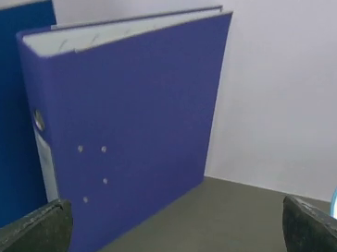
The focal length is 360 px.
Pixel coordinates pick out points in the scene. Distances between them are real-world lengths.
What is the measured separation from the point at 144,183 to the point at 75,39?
0.24 metres

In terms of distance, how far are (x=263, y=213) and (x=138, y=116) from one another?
12.03 inches

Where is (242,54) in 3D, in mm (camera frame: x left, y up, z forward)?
(-113, 106, 556)

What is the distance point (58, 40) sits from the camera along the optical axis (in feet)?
1.29

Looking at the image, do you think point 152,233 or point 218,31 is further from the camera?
point 152,233

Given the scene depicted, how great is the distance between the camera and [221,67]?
1.816 ft

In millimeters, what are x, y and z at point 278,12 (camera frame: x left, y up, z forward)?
(-152, 156, 512)

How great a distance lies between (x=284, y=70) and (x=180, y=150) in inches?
7.84

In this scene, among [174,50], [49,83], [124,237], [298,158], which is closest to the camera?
[49,83]

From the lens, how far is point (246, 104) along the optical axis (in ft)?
1.96

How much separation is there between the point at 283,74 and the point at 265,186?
230 mm

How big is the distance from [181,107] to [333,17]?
0.24 metres

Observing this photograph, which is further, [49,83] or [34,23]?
[34,23]

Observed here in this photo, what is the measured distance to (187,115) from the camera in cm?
54.5

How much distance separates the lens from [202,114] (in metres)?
0.57

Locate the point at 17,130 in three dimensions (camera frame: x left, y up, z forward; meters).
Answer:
(0.210, -0.007, 0.508)

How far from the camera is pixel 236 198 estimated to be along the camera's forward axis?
650mm

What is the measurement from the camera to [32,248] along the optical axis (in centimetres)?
10.8

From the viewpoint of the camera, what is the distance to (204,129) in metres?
0.60

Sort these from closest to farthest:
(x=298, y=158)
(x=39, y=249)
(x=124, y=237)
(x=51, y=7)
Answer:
(x=39, y=249) < (x=51, y=7) < (x=124, y=237) < (x=298, y=158)

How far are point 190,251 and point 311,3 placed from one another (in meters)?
0.40

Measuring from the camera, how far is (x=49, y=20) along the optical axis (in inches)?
19.88

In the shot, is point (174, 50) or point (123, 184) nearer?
point (174, 50)
